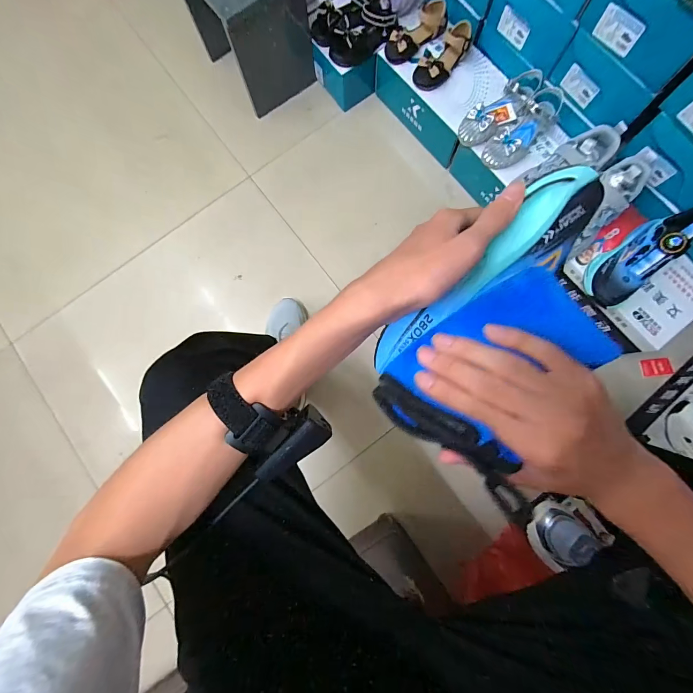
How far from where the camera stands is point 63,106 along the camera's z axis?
106.7cm

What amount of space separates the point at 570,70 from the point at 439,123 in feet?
0.928

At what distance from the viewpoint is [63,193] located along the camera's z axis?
104.1 cm

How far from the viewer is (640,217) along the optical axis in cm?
77.8

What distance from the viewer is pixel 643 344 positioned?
0.726 meters

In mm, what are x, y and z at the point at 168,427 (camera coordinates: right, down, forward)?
(-130, 59, 238)

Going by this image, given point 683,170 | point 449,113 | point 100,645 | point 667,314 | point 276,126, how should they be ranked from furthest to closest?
point 276,126 > point 449,113 > point 667,314 > point 683,170 > point 100,645

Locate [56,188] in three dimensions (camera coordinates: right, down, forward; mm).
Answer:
(-926, -505, 1046)

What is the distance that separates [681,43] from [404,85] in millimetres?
546

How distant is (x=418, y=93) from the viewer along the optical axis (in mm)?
838

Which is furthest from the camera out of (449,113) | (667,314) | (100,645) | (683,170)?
(449,113)

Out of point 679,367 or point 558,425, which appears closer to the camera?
point 558,425

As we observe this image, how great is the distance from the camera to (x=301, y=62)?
0.896 meters

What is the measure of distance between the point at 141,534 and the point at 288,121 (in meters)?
1.098

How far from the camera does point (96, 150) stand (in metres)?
1.056

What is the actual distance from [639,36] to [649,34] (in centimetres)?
1.6

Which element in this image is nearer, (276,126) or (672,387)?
(672,387)

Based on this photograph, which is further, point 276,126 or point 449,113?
point 276,126

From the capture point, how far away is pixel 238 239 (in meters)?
0.922

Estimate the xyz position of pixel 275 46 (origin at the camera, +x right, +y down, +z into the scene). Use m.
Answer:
(-0.179, -0.753, 0.822)

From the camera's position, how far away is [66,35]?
1.106m

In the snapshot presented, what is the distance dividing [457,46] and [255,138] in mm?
583

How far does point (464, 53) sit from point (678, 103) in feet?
1.640
